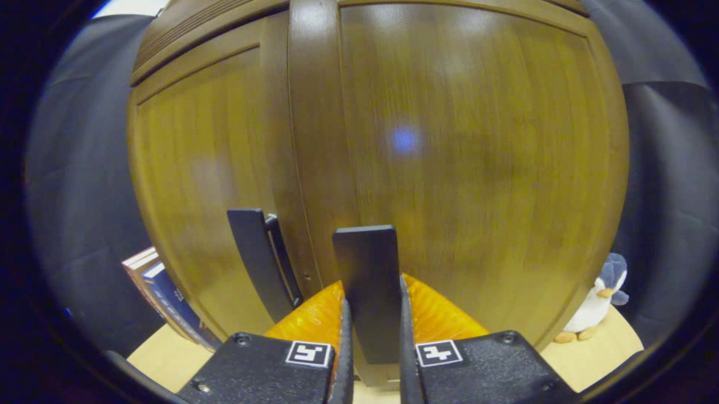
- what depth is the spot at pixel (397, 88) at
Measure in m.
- 0.11 m
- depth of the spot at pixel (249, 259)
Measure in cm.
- 13 cm
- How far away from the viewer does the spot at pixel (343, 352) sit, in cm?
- 7 cm
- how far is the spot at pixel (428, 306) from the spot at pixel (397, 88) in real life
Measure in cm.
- 12 cm
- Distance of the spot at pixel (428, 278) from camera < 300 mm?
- yep
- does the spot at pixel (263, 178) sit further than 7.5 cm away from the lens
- yep
